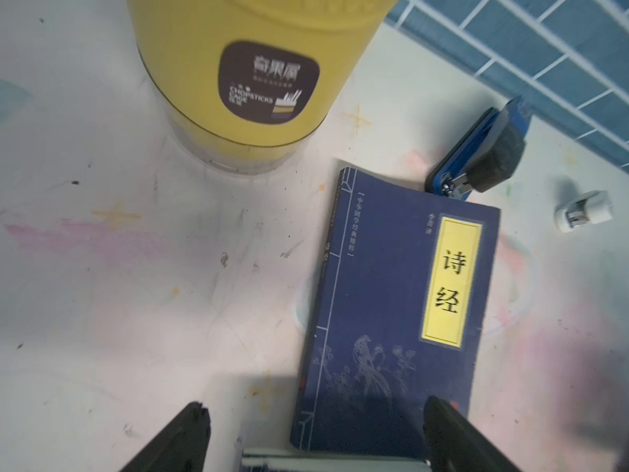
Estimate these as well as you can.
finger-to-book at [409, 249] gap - 14.3 centimetres
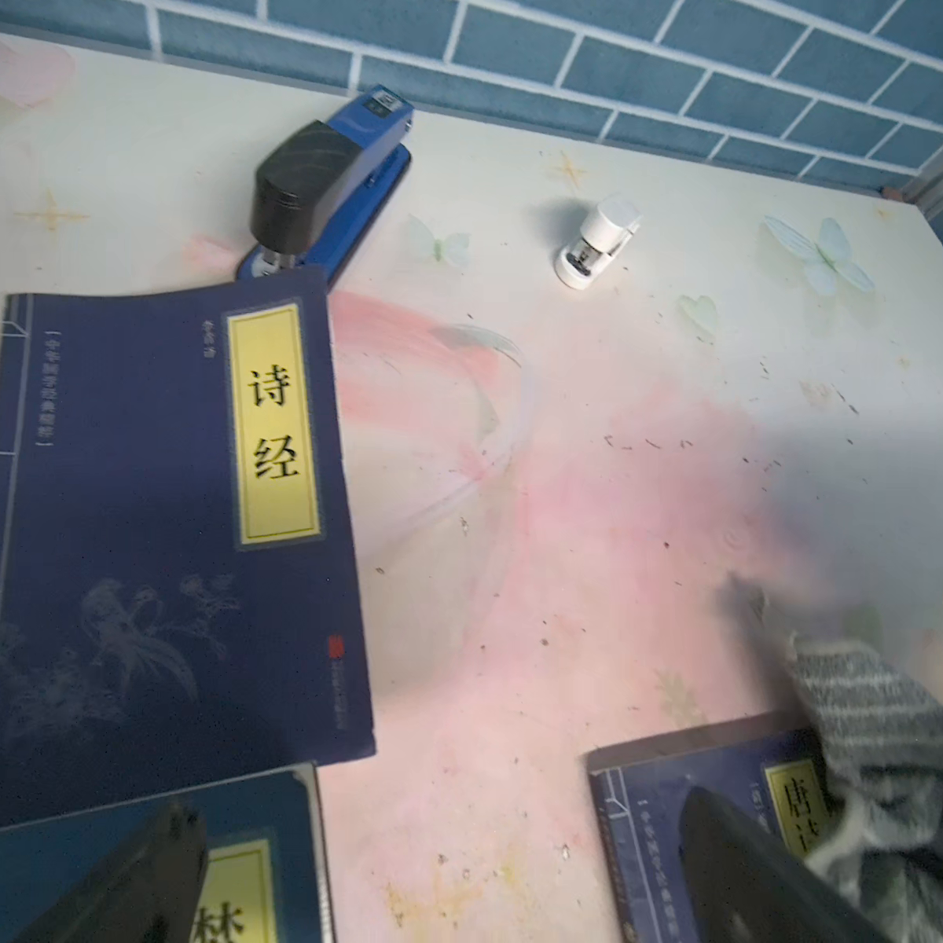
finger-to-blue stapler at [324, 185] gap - 22.0 centimetres
